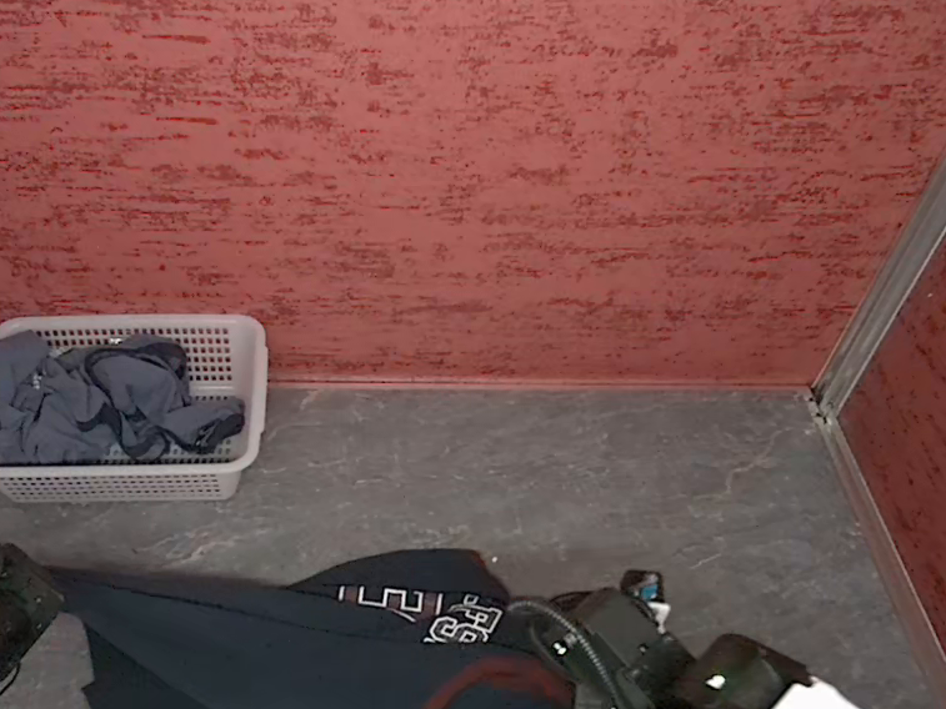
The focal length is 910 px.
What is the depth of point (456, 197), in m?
1.042
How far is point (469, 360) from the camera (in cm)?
124.9
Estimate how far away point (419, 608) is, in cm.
98.4
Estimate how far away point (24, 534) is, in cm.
108.6
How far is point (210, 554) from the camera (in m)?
1.069
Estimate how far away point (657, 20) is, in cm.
88.8
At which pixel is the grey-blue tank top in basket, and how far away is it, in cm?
(44, 398), 110.8 cm
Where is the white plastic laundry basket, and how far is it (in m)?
(226, 356), 1.204 m
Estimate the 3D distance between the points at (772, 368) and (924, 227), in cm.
26.7
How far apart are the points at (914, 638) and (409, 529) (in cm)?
58.7
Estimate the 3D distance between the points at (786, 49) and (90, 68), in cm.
70.9
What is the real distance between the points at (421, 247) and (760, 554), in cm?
55.0
